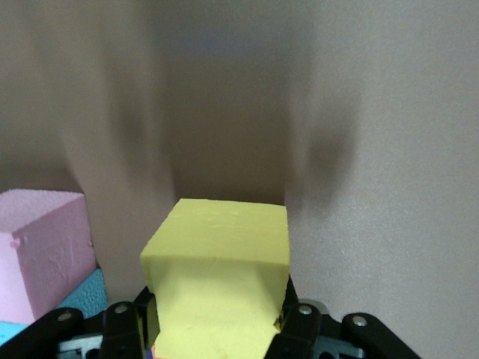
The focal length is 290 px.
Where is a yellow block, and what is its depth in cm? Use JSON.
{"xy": [215, 261], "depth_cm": 11.7}
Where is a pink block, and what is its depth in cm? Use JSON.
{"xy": [47, 256], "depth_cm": 17.8}
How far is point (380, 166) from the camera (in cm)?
15.8
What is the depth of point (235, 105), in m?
0.164
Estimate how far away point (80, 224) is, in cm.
20.5
